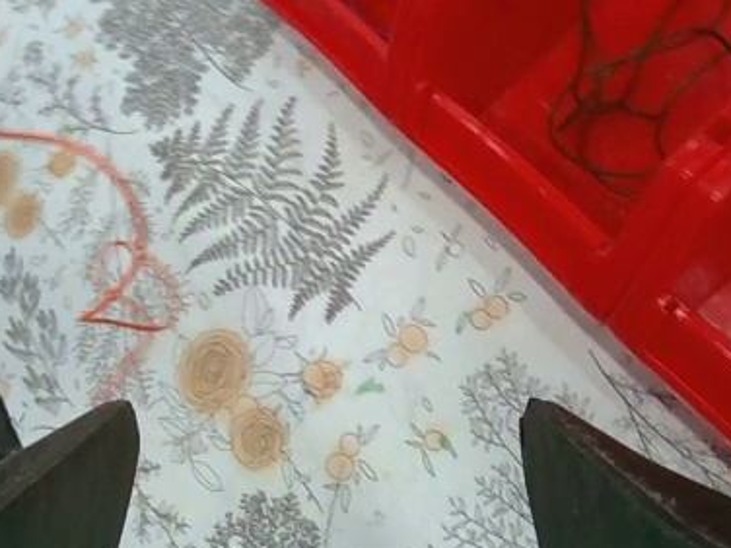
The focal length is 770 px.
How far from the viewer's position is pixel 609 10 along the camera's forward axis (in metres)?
0.324

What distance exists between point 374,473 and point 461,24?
0.176m

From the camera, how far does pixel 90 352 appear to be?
386 mm

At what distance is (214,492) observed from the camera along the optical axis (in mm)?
332

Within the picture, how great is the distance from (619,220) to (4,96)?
0.386 m

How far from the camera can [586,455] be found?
0.371 ft

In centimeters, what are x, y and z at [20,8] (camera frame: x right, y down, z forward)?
(-22.8, -17.5, 50.2)

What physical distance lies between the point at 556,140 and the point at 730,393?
5.01 inches

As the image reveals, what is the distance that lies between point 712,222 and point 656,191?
0.018 metres

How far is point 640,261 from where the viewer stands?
23.7 centimetres

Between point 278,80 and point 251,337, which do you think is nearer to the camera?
point 251,337

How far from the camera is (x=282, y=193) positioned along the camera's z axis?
36.9cm

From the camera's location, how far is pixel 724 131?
8.47 inches

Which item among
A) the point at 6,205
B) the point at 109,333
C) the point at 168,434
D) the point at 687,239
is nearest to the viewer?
the point at 687,239

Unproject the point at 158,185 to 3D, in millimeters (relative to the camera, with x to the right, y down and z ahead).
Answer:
(-110, -46, 403)

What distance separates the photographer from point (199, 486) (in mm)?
337

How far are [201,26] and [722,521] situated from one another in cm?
40.0

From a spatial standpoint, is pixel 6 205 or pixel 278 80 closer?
pixel 278 80

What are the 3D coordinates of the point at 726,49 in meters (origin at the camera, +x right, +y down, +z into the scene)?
(0.137, -0.085, 0.299)

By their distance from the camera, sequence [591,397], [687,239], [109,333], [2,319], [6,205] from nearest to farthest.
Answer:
[687,239] → [591,397] → [109,333] → [2,319] → [6,205]

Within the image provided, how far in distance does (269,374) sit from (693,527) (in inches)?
10.59

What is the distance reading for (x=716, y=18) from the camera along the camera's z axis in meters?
0.305

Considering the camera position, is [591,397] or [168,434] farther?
[168,434]
